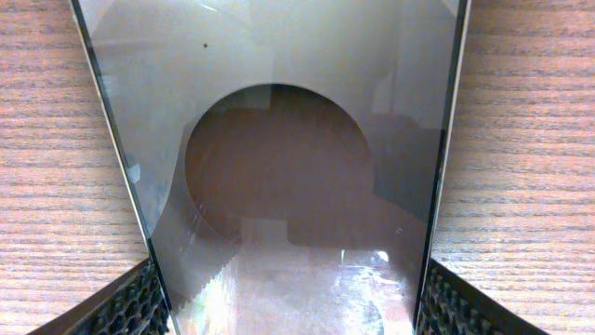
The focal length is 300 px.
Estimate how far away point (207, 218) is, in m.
0.084
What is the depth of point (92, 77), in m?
0.074
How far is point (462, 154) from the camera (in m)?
0.080
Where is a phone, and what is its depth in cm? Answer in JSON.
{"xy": [277, 100], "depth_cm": 7.3}
